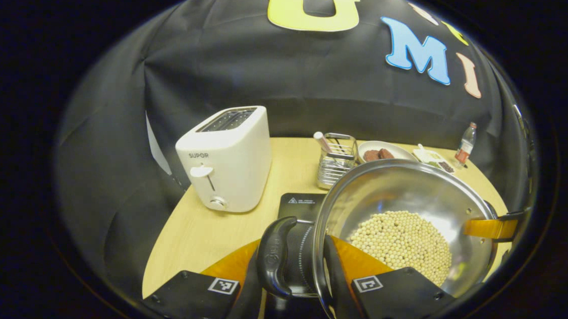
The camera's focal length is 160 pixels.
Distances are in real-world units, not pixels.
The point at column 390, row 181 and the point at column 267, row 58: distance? 45 cm
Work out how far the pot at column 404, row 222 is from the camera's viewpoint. 17 cm
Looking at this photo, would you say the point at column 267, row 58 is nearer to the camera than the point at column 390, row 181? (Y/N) N
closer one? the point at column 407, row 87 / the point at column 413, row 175 the point at column 413, row 175
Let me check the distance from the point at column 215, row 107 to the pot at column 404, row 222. 58 cm
